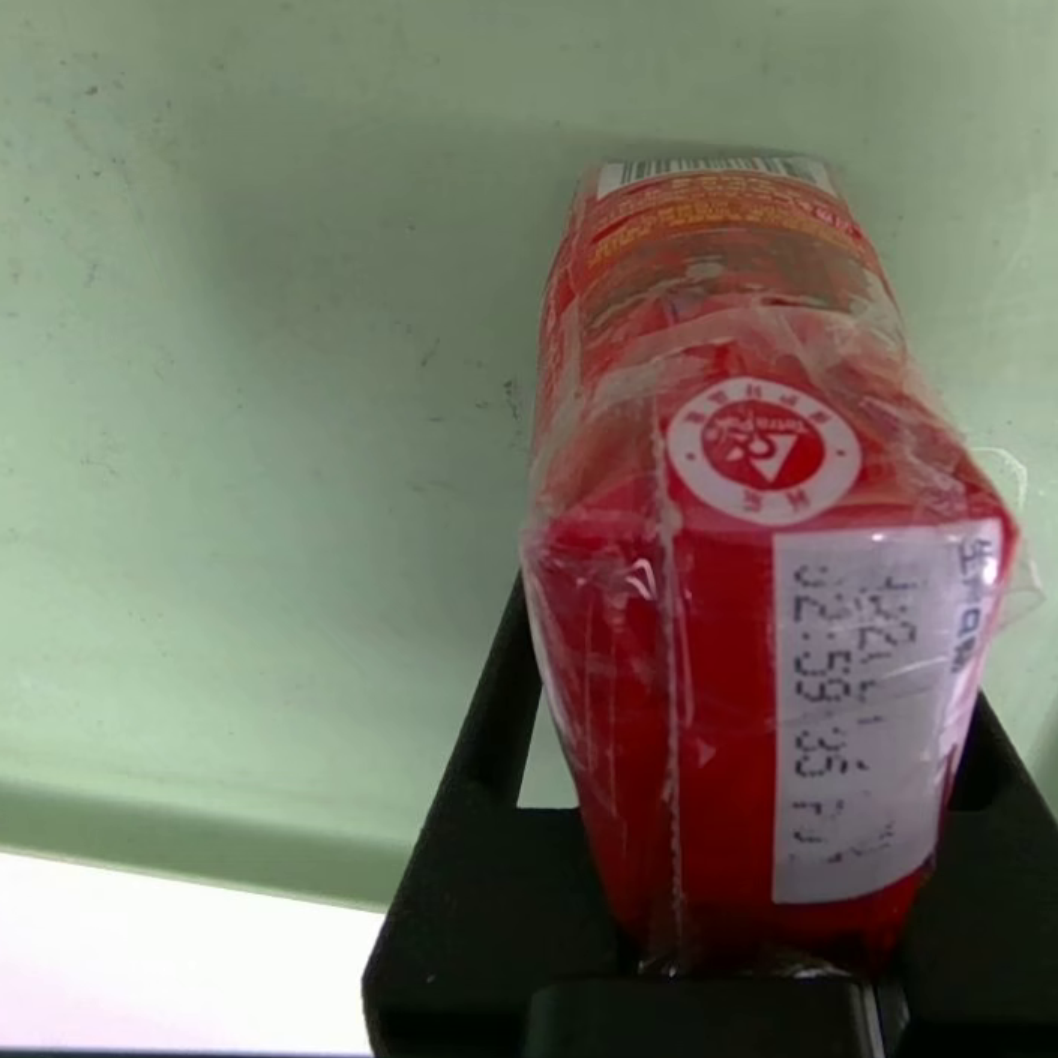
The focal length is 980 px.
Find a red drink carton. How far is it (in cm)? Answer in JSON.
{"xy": [764, 677], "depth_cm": 6.1}
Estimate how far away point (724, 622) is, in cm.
5.9
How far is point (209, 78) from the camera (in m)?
0.128
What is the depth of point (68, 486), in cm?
16.4
